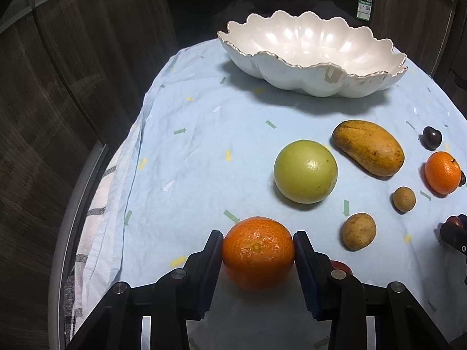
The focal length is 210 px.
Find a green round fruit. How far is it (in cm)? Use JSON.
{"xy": [305, 170], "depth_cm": 13.4}
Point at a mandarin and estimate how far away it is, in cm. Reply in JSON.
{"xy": [257, 249], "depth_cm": 10.1}
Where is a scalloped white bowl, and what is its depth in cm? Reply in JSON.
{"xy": [311, 55], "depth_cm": 30.4}
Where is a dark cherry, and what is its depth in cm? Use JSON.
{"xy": [431, 135], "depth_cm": 17.8}
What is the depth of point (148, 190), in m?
0.18
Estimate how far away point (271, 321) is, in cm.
11.6
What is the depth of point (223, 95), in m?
0.25
